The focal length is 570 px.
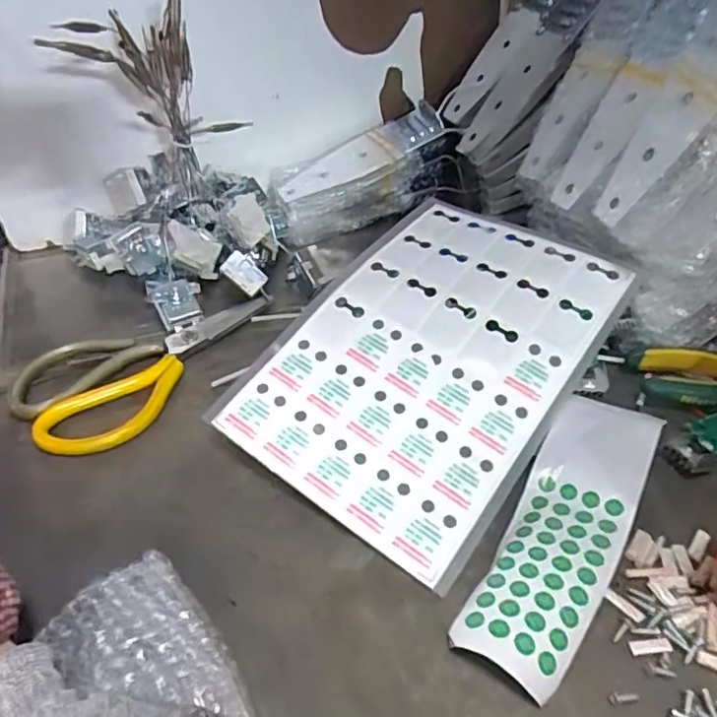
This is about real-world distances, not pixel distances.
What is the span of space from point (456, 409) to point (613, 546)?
11.6 centimetres

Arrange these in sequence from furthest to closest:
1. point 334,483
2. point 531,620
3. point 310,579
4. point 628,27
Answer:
point 628,27
point 334,483
point 310,579
point 531,620

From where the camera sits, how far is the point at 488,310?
386 mm

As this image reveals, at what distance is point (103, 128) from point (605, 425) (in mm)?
497

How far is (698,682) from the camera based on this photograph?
27.1cm

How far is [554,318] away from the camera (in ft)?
1.249

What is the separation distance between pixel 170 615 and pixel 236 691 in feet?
0.169

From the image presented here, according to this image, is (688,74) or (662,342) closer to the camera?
(688,74)

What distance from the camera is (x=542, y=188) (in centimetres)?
46.3

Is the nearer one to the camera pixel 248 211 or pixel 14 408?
pixel 14 408

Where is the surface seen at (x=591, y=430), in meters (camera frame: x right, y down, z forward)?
(0.151, 0.047, 0.367)

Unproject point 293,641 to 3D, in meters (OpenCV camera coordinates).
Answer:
(-0.032, 0.142, 0.284)

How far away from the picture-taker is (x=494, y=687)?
0.884 ft

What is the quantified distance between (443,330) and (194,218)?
0.269m

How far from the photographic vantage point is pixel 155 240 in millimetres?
485

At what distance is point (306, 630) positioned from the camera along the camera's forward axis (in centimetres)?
28.8

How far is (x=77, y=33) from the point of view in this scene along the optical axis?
1.108ft

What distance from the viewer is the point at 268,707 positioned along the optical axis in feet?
0.859

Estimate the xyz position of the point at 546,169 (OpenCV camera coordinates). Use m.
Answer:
(0.152, -0.152, 0.459)

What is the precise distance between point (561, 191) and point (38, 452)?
416mm

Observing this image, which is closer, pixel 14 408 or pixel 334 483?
pixel 334 483

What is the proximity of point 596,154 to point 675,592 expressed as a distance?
299mm

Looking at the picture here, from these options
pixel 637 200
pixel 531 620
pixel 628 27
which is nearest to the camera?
pixel 531 620
